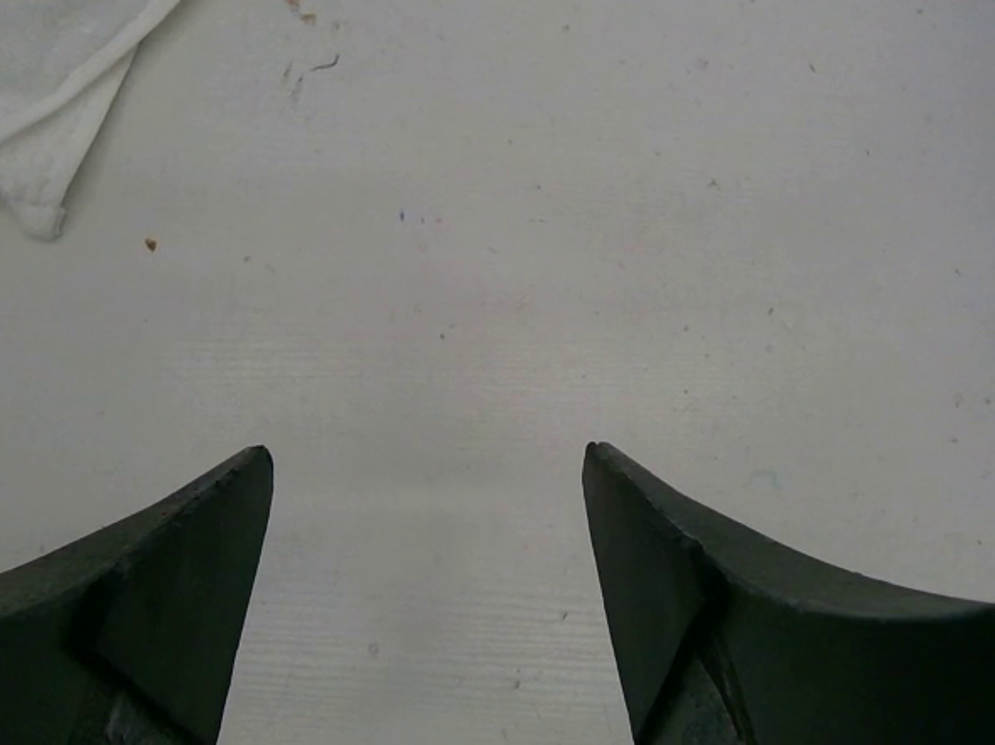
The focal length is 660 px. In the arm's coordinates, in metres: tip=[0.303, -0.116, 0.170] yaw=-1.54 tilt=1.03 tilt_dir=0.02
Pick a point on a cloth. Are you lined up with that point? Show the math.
Cloth: pixel (34, 24)
Going straight down, the gripper lands at: (437, 462)
Gap right in the image ~ -0.185 m
Gap up in the image ~ 0.196 m
Image right, in the arm's axes = (cos(yaw), sin(yaw)) = (cos(-1.54), sin(-1.54)) = (0.031, -1.000)
Image up, in the arm's axes = (-sin(yaw), cos(yaw)) = (1.000, 0.031)
Move = gap right * image right + gap up * image up = -0.185 * (0.031, -1.000) + 0.196 * (1.000, 0.031) = (0.190, 0.191) m
New position = tip + move = (0.303, -0.116) + (0.190, 0.191) = (0.493, 0.075) m
Distance to move = sqrt(0.190**2 + 0.191**2) = 0.269 m
Lined up (within 0.02 m)? 0.269 >= 0.02, so no
